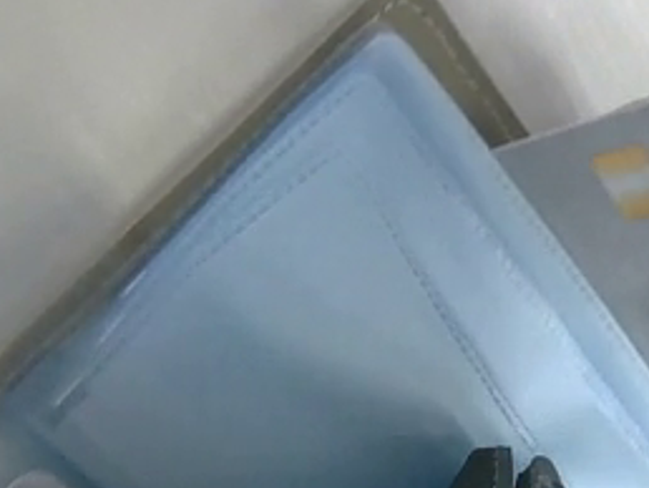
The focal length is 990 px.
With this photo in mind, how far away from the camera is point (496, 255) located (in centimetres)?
13.9

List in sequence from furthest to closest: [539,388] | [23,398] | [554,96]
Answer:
[554,96] → [539,388] → [23,398]

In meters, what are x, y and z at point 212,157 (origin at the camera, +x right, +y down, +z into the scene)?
(-0.014, -0.011, 0.135)

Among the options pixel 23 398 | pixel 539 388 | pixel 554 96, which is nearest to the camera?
pixel 23 398

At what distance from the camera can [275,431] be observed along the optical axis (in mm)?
127

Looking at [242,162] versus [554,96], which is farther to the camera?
[554,96]

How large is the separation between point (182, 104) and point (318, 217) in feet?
0.073

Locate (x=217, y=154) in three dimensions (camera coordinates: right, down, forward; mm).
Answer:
(-13, -11, 135)

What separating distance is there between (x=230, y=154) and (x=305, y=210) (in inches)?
0.54

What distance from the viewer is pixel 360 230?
13.2cm

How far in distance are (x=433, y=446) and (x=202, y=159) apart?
5.0cm

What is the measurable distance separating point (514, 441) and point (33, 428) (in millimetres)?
67

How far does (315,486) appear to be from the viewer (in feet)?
0.427

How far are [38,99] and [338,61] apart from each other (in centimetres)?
3.9

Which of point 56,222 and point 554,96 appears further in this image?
point 554,96

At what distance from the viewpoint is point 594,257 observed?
14.4 cm

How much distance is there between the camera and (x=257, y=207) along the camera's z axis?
128mm

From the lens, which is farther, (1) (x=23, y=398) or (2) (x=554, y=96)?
(2) (x=554, y=96)

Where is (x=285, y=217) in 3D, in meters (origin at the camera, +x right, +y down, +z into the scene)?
(-0.005, -0.003, 0.129)

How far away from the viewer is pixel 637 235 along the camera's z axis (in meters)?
0.137

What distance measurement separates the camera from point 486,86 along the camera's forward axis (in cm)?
15.6

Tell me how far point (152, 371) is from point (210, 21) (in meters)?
0.047

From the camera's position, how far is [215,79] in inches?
5.32
